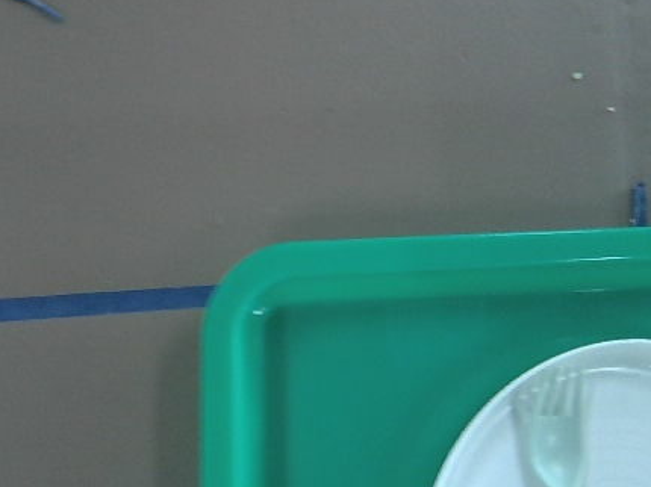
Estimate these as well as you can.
- Tell me if the surface at x=627, y=94 is beyond 200 mm from the camera. Write 1 for yes and 0 for no.
- 1
- Tell me if the surface at x=533, y=133 is beyond 200 mm from the camera. Write 1 for yes and 0 for no.
- 1
- Tell me if the surface at x=641, y=20 is beyond 600 mm from the camera. Write 1 for yes and 0 for no.
- 0
- Tell me if the surface at x=238, y=77 is beyond 230 mm from the camera. Write 1 for yes and 0 for no.
- 1
